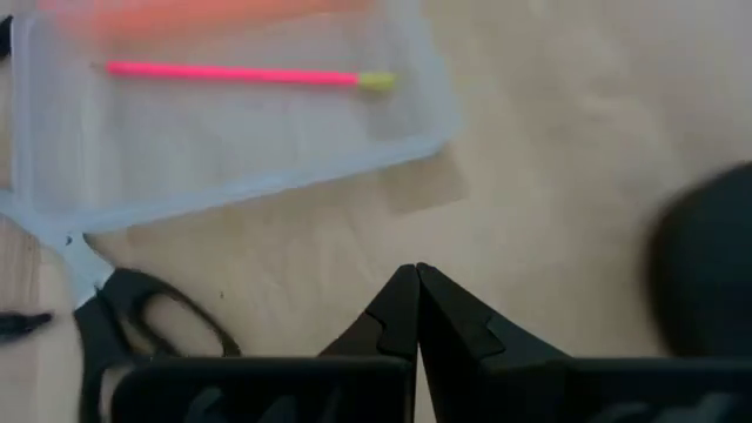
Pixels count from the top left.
Determine the axial distance between the fingertips and the black-handled scissors. [centimetres] -> Approximately 6.6 centimetres
Identify whether the black-handled scissors is left or right of the gripper in the image. -> Left
